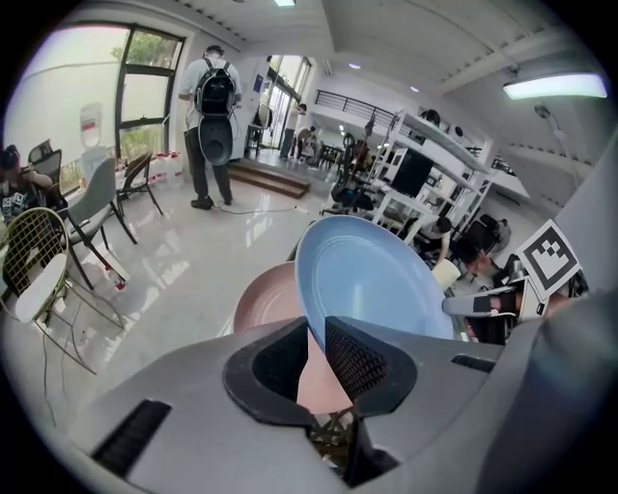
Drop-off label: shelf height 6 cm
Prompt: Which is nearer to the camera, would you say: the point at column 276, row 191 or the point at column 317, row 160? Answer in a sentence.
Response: Looking at the point at column 276, row 191 and the point at column 317, row 160, the camera sits closer to the point at column 276, row 191.

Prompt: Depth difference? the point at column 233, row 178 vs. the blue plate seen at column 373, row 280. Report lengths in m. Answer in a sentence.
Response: From the viewpoint, the point at column 233, row 178 is farther than the blue plate seen at column 373, row 280 by approximately 2.19 metres.

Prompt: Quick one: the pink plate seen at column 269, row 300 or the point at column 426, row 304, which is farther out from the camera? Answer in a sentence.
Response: Of the point at column 426, row 304 and the pink plate seen at column 269, row 300, the more remote from the camera is the pink plate seen at column 269, row 300.

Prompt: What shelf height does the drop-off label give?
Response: The label gives a shelf height of 6 cm.

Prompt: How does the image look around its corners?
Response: Dark, with a rounded fisheye edge.

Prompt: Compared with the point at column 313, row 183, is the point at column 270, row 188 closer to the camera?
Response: Yes.

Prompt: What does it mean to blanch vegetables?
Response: Boil briefly, then cool in ice water.

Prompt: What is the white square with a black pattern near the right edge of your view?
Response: It is a square marker tag with a black-and-white pattern.

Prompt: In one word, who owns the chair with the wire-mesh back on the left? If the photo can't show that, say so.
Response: Unknown

